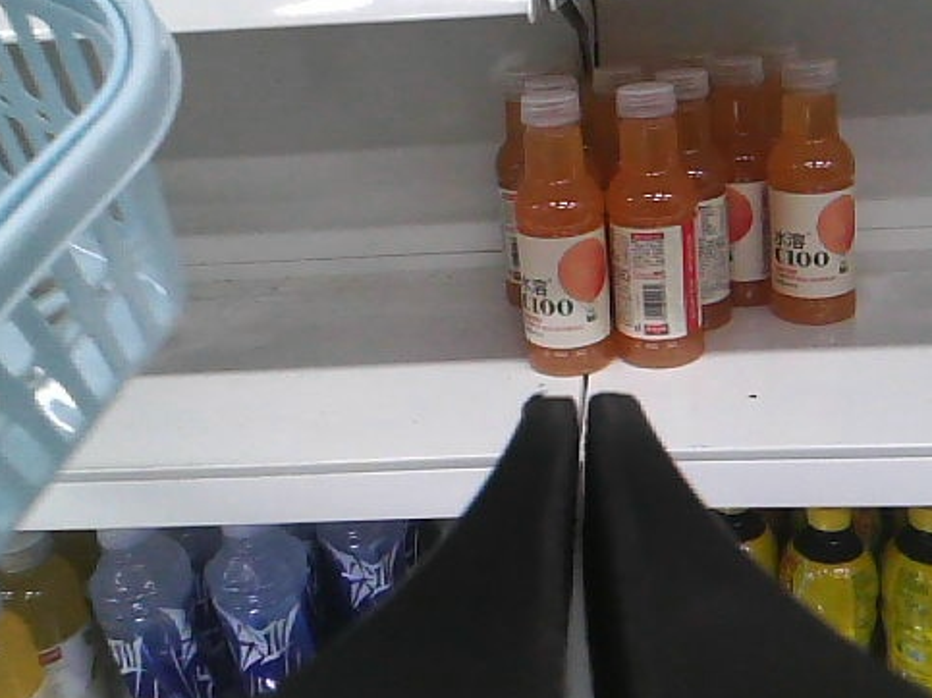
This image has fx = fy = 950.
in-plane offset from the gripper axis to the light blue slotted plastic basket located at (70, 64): Left by 14 cm and up by 2 cm
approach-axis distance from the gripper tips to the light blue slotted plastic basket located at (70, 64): 17 cm
